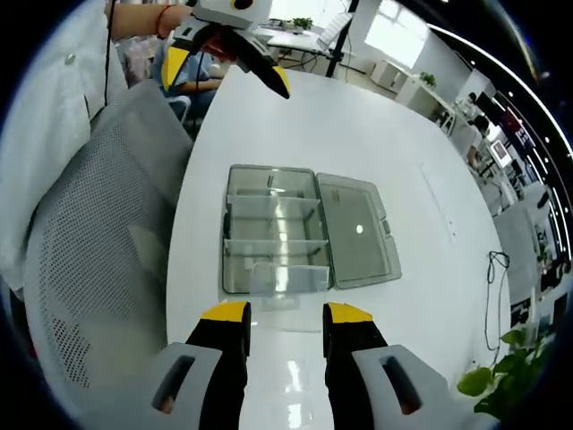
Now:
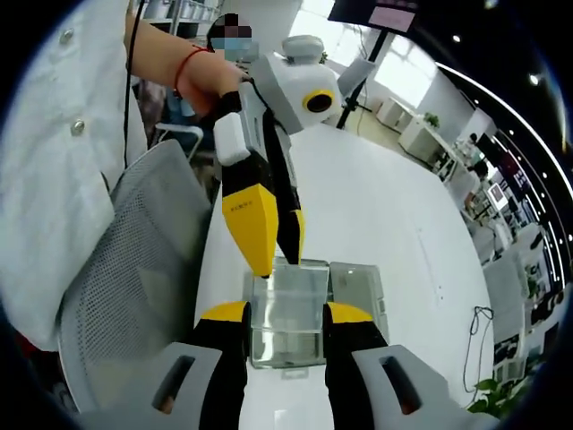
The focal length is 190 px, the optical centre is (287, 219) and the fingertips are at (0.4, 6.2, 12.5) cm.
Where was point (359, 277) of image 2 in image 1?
[354, 193]
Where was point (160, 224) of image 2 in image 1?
[138, 155]
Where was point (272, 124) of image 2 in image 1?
[231, 30]
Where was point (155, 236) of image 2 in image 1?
[132, 166]
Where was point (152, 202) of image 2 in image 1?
[131, 135]
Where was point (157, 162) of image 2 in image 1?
[135, 96]
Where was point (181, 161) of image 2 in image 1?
[159, 99]
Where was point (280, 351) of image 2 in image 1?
[268, 281]
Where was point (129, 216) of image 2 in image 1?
[107, 144]
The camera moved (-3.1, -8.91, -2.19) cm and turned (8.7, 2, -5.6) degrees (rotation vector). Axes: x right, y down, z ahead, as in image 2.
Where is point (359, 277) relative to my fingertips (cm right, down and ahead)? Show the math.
Match in image 1: (354, 193)
Lens distortion: too large to triangulate
Depth by eye ≈ 31.2 cm
Right of the camera ≈ 13.0 cm
Down from the camera ≈ 10.5 cm
From the fingertips = (right, down, depth) − fingertips = (13.0, 10.5, 31.2) − (0.4, 6.2, 12.5) = (12.6, 4.3, 18.7) cm
Would closing now pinch that exact spot? no
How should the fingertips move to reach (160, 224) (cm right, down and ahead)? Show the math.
Match in image 1: (138, 155)
Lens distortion: too large to triangulate
Depth by eye ≈ 22.2 cm
Right of the camera ≈ -17.6 cm
Down from the camera ≈ 0.7 cm
From the fingertips = (right, down, depth) − fingertips = (-17.6, 0.7, 22.2) − (0.4, 6.2, 12.5) = (-18.0, -5.5, 9.7) cm
Would closing now pinch that exact spot? no
